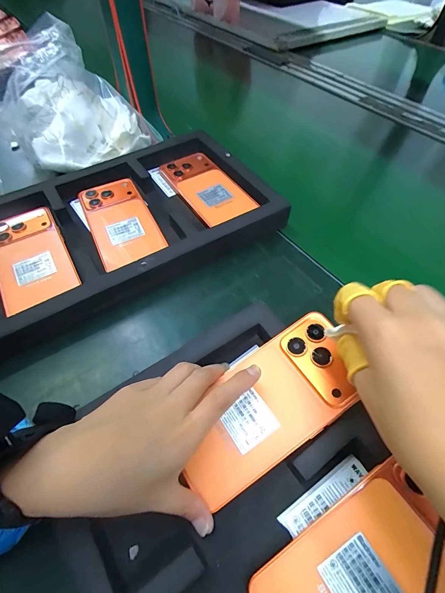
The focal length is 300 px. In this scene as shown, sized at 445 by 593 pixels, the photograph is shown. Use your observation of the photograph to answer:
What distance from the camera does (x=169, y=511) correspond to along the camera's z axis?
19.3 centimetres

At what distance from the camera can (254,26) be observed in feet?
3.397

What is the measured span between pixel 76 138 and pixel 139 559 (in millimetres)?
494

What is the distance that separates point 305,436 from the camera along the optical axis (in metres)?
0.219

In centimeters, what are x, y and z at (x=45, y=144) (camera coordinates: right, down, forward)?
(-24.7, -21.2, 42.1)

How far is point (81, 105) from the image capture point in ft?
1.403

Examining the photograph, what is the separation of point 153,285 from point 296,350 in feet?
0.557

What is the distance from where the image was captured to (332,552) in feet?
0.609

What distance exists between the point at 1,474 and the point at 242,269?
26.9 cm

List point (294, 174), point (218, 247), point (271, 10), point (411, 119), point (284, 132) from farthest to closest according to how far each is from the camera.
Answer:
point (294, 174) > point (284, 132) > point (271, 10) > point (411, 119) > point (218, 247)

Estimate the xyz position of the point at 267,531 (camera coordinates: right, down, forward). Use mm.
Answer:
(31, 162, 207)

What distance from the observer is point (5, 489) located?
0.160 meters

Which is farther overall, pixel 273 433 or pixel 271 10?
pixel 271 10

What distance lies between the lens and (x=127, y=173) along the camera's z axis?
16.83 inches

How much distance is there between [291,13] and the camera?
3.504ft

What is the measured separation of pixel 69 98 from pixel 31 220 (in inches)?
7.46

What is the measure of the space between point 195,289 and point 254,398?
0.145 m

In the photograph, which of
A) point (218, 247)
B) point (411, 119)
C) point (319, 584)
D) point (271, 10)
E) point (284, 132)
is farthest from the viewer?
point (284, 132)

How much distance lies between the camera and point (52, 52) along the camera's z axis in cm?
41.5

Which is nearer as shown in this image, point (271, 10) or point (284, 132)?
point (271, 10)

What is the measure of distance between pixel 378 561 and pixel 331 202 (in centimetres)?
194.0

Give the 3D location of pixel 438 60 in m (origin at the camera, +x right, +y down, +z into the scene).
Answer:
(0.637, -0.695, 0.887)
